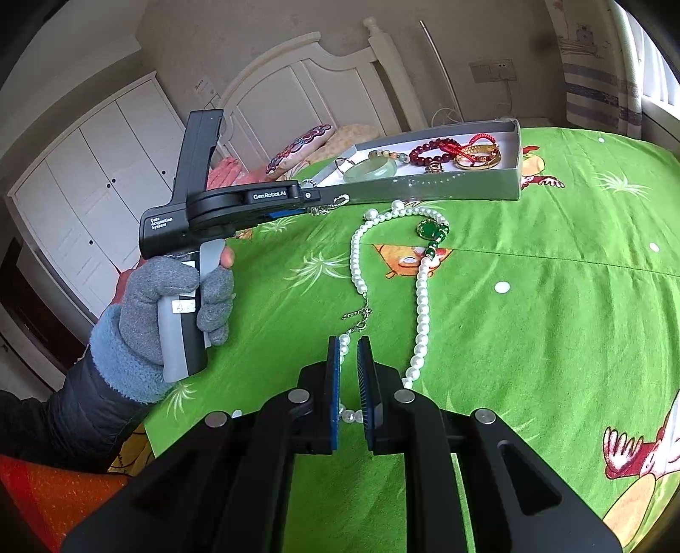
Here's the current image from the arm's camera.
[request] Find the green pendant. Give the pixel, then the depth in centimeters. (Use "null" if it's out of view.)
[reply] [432, 232], 20.8 cm
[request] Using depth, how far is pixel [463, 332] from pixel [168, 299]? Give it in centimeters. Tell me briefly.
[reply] Straight-line distance, pixel [463, 332] to pixel [168, 299]: 20.7 cm.
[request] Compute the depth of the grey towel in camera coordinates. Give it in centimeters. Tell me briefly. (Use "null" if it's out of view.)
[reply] null
